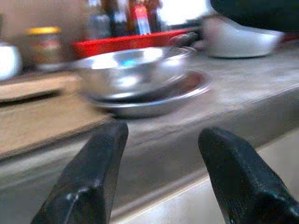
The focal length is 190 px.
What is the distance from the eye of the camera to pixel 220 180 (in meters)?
0.080

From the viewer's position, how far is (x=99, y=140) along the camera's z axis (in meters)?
0.077

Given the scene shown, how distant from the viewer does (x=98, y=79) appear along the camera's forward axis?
0.196 metres

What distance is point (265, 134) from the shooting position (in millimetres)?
286

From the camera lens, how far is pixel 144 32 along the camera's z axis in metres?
0.520

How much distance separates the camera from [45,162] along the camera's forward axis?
16.3 cm

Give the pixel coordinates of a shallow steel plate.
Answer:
(158, 99)

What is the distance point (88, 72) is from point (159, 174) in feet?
0.446

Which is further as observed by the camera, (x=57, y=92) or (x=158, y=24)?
(x=158, y=24)

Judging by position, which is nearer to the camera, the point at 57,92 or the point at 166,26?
the point at 57,92

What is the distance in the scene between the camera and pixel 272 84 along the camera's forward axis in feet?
0.983

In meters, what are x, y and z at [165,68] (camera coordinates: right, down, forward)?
(0.014, -0.044, 0.195)

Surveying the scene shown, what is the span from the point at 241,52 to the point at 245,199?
515 mm

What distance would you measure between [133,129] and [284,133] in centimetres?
26.5

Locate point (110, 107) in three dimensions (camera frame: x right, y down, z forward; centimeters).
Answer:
(-4.3, -0.4, 20.1)

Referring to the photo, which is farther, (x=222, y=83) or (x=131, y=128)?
(x=222, y=83)

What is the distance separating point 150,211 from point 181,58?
182 mm

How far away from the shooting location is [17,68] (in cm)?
50.4
